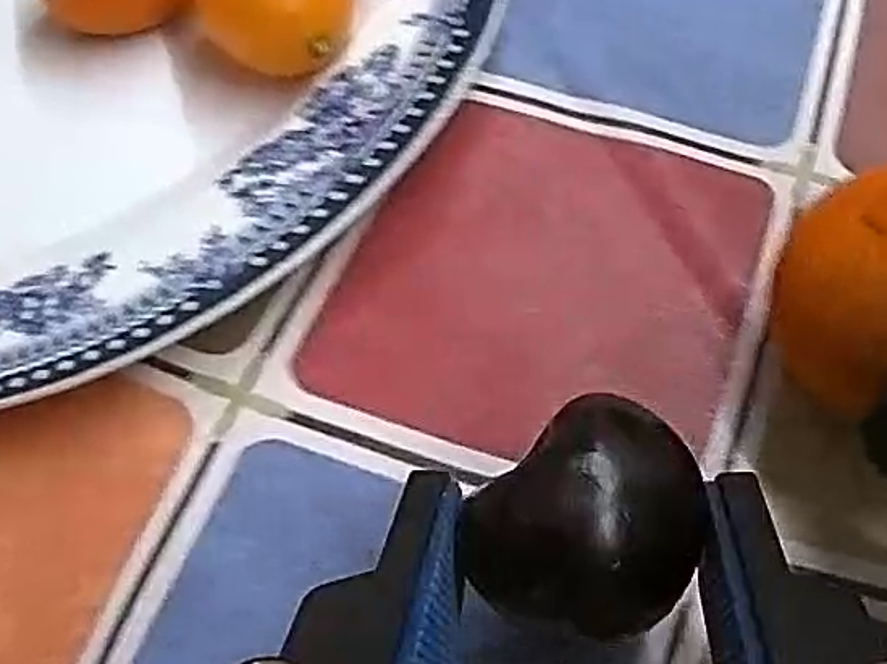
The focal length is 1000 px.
The blue-rimmed plate at pixel x=70, y=364 sits, compared with the dark plum, to the left in the photo.
Toward the blue-rimmed plate at pixel x=70, y=364, the dark plum must move in the image in this vertical direction: up.
